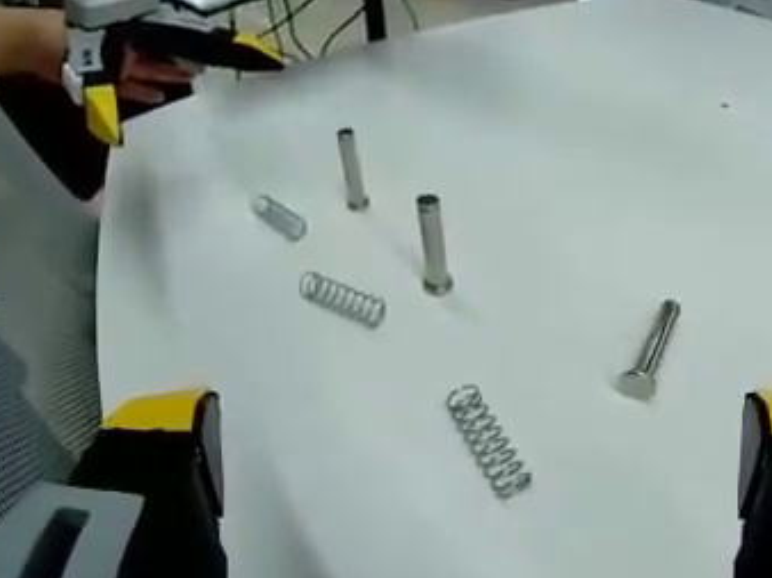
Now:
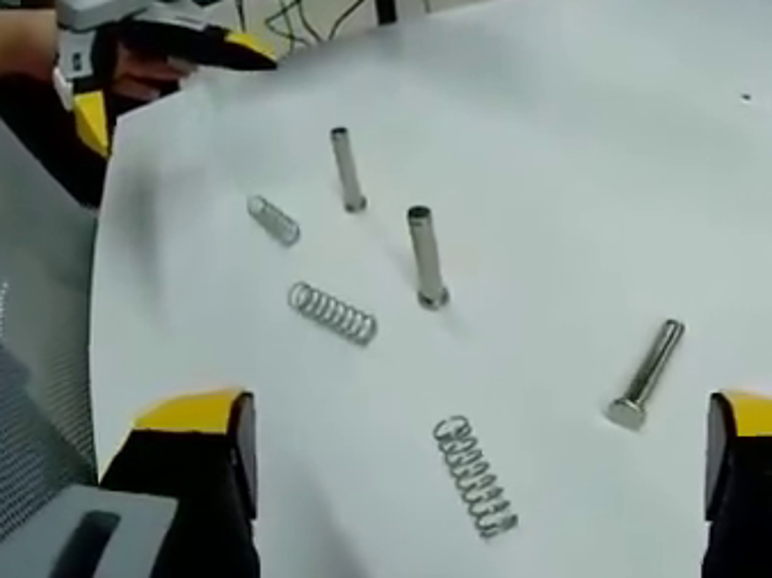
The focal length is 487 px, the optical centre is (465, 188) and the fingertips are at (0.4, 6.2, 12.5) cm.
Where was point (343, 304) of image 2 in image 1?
[353, 291]
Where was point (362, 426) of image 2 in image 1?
[373, 400]
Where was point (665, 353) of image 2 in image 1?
[666, 330]
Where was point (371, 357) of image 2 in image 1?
[380, 339]
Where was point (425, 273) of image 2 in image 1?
[432, 259]
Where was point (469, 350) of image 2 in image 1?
[475, 331]
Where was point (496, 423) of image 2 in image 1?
[508, 394]
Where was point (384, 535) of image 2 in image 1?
[400, 501]
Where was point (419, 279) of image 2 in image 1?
[425, 266]
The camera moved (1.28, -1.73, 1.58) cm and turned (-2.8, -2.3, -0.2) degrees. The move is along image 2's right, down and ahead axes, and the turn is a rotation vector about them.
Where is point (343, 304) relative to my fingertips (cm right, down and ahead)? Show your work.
Same point in image 1: (353, 291)
Lens distortion: small
Without the rotation = (353, 291) rotated by (2.8, 2.3, 0.2) degrees = (374, 265)
Parallax in y = 265 - 304 = -39 px
Pixels from centre = 265 - 188 = 77 px
Depth = (focal length × move down - pixels from centre × move ahead) / parallax = (487 × (-1.73) - 77 × 1.58) / (-39) = (-842.51 - 121.66) / (-39) = -964.17 / (-39) = 24.7 cm
Right of the camera ≈ -6.5 cm
Down from the camera ≈ 6.2 cm
From the fingertips = (right, down, depth) - fingertips = (-6.5, 6.2, 24.7) - (0.4, 6.2, 12.5) = (-6.9, 0.0, 12.2) cm
Between the fingers? no
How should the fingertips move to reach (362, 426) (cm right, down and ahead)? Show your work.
Same point in image 1: (373, 400)
Lens distortion: too large to triangulate
Depth by eye ≈ 19.1 cm
Right of the camera ≈ -4.5 cm
Down from the camera ≈ 10.4 cm
From the fingertips = (right, down, depth) - fingertips = (-4.5, 10.4, 19.1) - (0.4, 6.2, 12.5) = (-4.9, 4.2, 6.6) cm
Between the fingers? no
